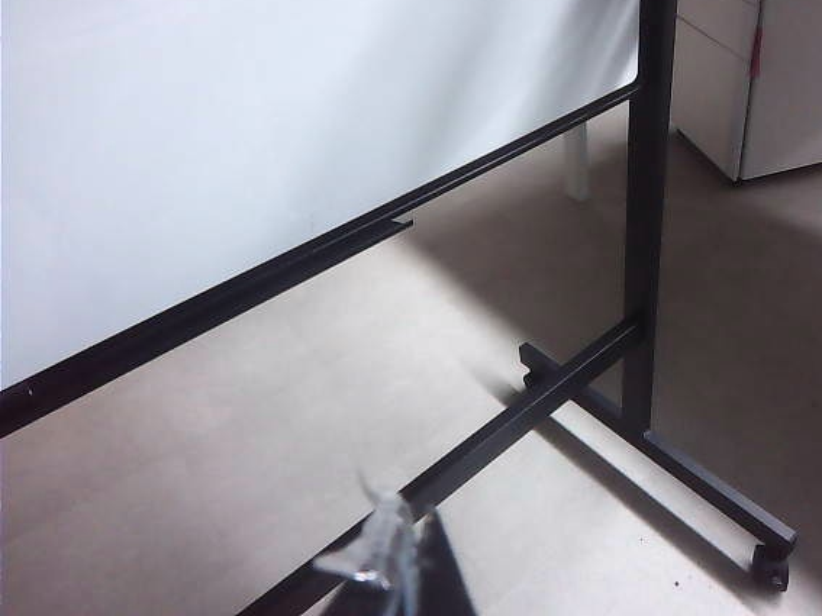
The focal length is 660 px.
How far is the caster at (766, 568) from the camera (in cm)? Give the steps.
Physical size: about 4.7 cm
Edge pixels: (751, 568), (787, 568)
Apparent size = 787 - 751 = 36 px
Distance from the camera = focal length * physical size / apparent size = 660 * 4.7 / 36 = 86.2 cm
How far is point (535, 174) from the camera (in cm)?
196.6
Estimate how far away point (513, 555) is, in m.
1.009
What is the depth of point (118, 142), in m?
0.396
